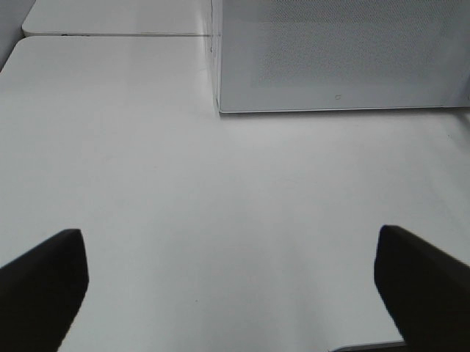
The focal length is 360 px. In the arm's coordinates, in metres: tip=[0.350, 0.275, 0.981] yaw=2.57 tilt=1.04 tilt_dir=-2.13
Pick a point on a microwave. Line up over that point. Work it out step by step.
Microwave: at (338, 50)
Spot straight below the gripper: below the picture
Offset right in the picture ~ 0.134 m
Offset up in the picture ~ 0.346 m
Picture right, in the arm's axes = (cos(yaw), sin(yaw)) = (cos(2.57), sin(2.57)) = (-0.841, 0.541)
Picture up, in the arm's axes = (-sin(yaw), cos(yaw)) = (-0.541, -0.841)
Move = offset right * picture right + offset up * picture up = 0.134 * (-0.841, 0.541) + 0.346 * (-0.541, -0.841) = (-0.300, -0.218) m
New position = tip + move = (0.350, 0.275) + (-0.300, -0.218) = (0.050, 0.057) m
Length of the move = sqrt((-0.300)**2 + (-0.218)**2) = 0.371 m
Already lined up (within 0.02 m)? 0.371 >= 0.02, so no
